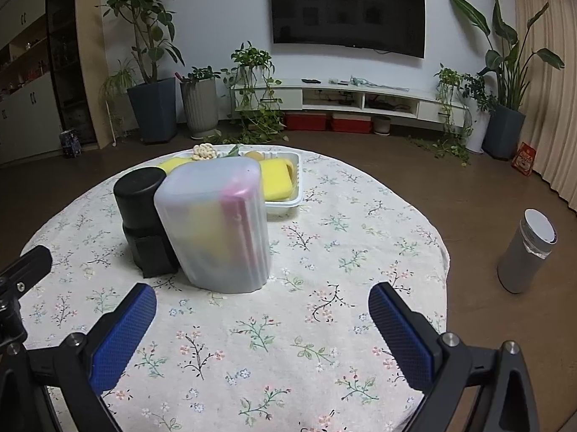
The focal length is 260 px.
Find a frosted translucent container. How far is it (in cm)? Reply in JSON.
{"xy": [210, 206], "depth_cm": 22.2}
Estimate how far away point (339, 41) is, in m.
1.711
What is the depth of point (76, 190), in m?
1.511
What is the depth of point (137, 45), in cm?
163.6
